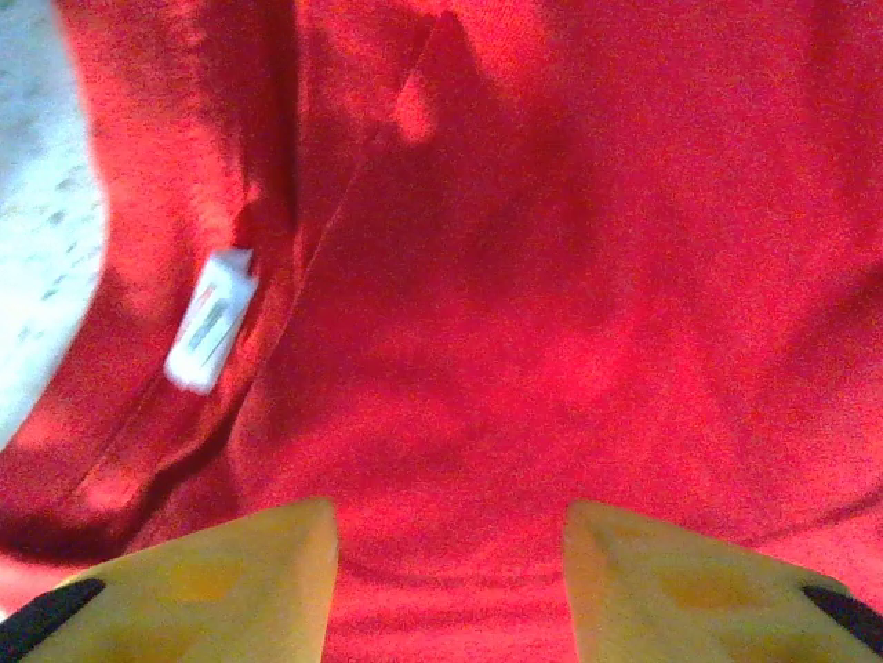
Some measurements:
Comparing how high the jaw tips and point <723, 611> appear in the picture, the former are higher.
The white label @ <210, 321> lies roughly 0.06 m from the fingertips.
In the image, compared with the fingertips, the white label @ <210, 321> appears higher.
